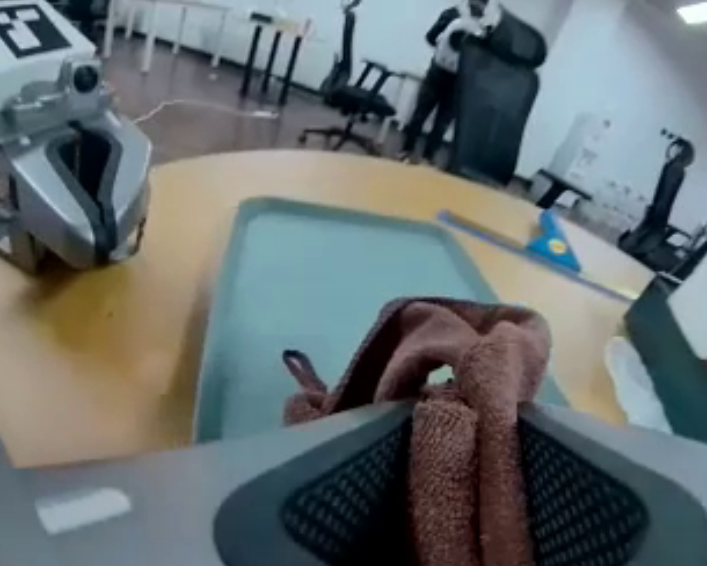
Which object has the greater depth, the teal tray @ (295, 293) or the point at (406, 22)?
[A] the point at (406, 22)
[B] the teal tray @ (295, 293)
[A]
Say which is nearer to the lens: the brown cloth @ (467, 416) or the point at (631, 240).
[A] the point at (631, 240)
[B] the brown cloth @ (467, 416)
[B]
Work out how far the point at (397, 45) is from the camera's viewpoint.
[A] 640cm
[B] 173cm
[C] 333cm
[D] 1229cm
[C]
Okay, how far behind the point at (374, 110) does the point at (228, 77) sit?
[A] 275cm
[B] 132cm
[B]
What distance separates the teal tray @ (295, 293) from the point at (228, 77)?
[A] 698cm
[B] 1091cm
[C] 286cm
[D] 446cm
[D]
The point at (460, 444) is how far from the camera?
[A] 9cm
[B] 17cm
[A]
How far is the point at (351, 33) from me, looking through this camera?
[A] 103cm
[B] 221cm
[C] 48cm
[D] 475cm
[B]
